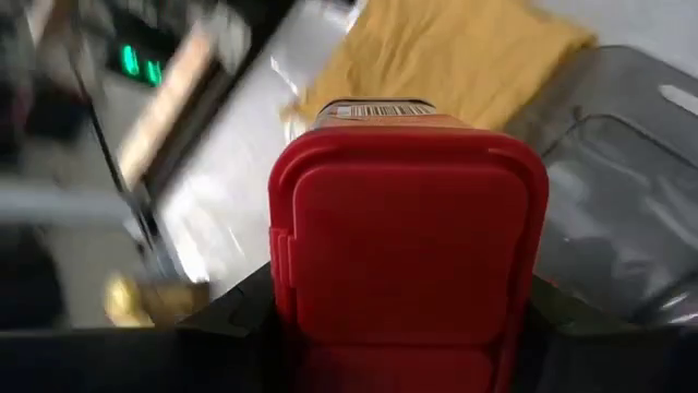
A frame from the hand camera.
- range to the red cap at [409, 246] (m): 0.062
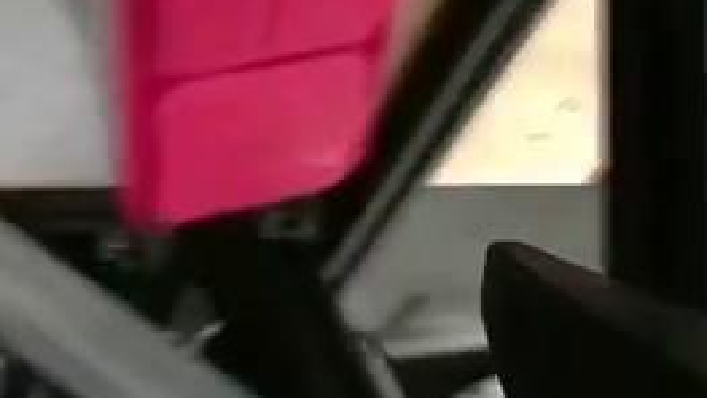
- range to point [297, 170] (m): 0.176
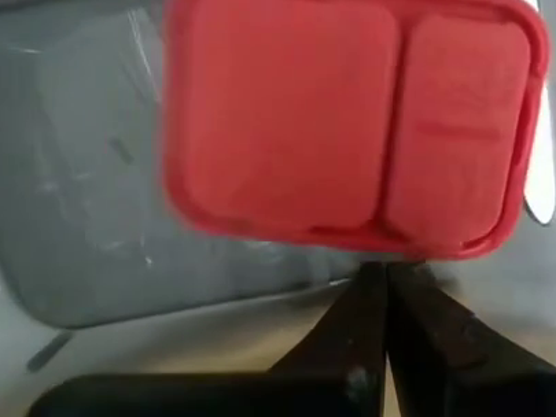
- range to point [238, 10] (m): 0.072
